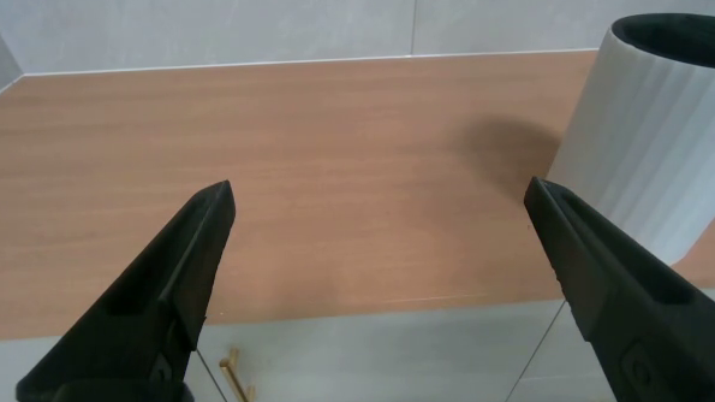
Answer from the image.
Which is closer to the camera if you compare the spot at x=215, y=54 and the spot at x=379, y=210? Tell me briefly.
The spot at x=379, y=210 is nearer the lens.
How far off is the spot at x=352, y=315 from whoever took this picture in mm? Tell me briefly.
Depth: 316 millimetres.
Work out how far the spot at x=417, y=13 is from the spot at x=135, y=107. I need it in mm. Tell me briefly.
I get 486 millimetres.
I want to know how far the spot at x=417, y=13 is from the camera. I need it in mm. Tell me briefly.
Maybe 694 millimetres.
